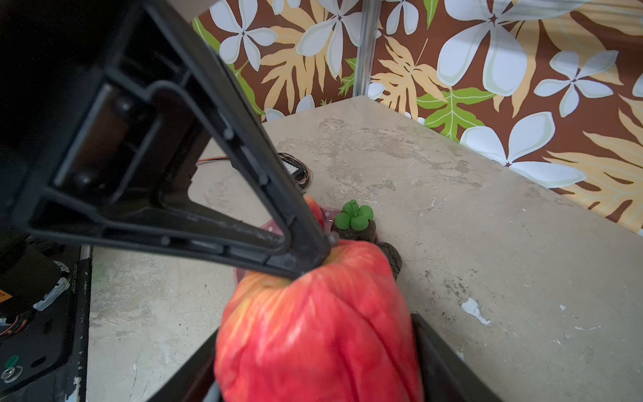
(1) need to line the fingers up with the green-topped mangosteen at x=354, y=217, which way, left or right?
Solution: right
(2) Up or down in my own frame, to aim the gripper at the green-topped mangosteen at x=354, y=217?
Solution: down
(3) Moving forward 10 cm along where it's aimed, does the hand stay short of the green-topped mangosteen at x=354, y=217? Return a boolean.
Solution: true
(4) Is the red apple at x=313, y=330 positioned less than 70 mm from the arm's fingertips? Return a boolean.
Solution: true
